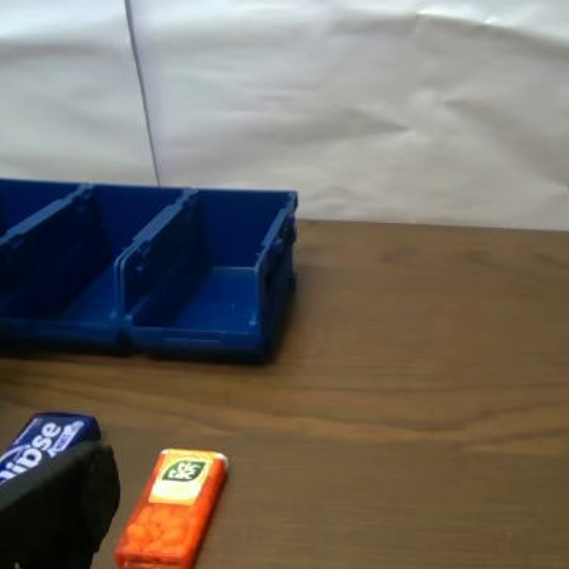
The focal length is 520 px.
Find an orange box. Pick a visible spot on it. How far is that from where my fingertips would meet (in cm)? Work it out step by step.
Where the fingertips would meet: pixel (364, 448), depth: about 9.9 cm
Orange box: pixel (169, 519), depth: about 25.3 cm
Ahead = object depth - fingertip depth = 25.3 - 9.9 = 15.4 cm
Right of the fingertips: about -9.5 cm
Down from the fingertips: about 8.3 cm
Total distance = sqrt(ahead^2 + right^2 + down^2) = sqrt(15.4^2 + (-9.5)^2 + 8.3^2) = 19.9 cm
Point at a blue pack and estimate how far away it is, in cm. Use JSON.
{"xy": [54, 432], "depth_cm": 28.7}
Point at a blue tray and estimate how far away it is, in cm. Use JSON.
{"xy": [100, 252], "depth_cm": 48.4}
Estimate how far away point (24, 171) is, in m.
0.599
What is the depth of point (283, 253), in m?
0.419
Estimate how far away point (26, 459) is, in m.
0.269
